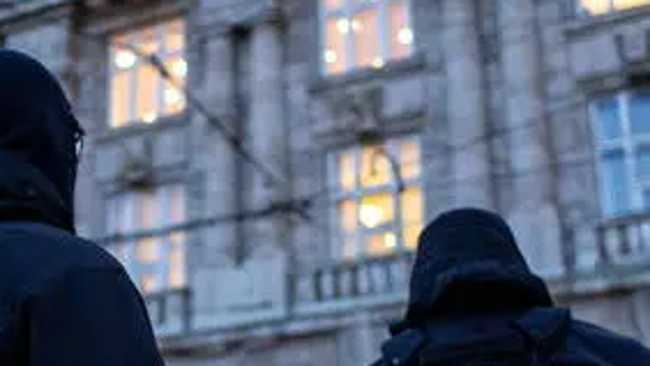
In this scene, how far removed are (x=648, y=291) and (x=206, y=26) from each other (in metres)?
9.04

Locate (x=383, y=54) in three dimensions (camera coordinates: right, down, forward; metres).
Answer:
(0.98, -2.19, 19.07)

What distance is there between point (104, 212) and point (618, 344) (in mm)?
17356

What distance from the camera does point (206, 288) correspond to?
18.1 metres

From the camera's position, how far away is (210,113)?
757 inches

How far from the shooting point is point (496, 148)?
57.4 feet

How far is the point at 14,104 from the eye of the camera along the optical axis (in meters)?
2.49

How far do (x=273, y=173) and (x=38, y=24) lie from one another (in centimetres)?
635

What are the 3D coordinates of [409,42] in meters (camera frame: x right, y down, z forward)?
(1.40, -2.37, 19.01)

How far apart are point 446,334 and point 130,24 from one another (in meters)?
18.3

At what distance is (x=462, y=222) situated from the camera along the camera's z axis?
3.90m

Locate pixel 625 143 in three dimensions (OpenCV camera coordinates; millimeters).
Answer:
(4476, -566, 17060)

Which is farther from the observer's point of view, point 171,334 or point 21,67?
point 171,334

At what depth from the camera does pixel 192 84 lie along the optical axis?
791 inches

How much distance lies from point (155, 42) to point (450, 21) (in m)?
5.93

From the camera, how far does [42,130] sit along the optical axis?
8.22 ft

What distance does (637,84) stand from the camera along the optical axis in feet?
56.4

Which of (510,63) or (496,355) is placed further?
(510,63)

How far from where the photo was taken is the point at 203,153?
19.3m

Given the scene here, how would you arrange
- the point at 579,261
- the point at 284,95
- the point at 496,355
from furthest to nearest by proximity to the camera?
the point at 284,95 → the point at 579,261 → the point at 496,355

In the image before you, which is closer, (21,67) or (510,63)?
(21,67)

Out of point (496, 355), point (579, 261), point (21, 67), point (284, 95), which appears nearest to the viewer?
point (21, 67)

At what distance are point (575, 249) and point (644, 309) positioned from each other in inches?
53.8
